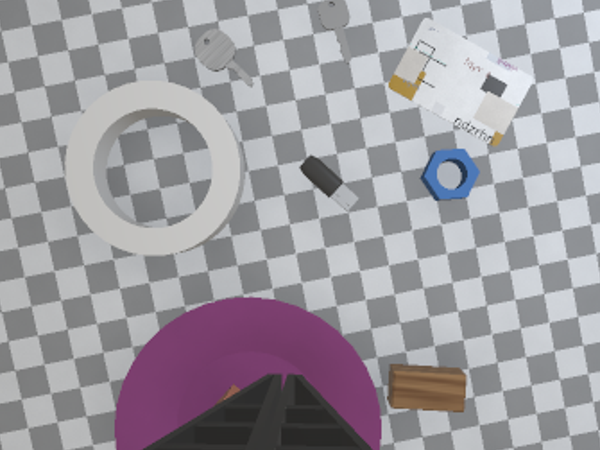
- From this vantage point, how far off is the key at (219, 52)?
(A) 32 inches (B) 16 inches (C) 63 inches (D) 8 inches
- B
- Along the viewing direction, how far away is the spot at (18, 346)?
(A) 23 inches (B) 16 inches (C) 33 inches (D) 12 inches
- B
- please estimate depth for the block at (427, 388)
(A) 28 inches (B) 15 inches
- B
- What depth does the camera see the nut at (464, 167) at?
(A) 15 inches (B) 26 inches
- A
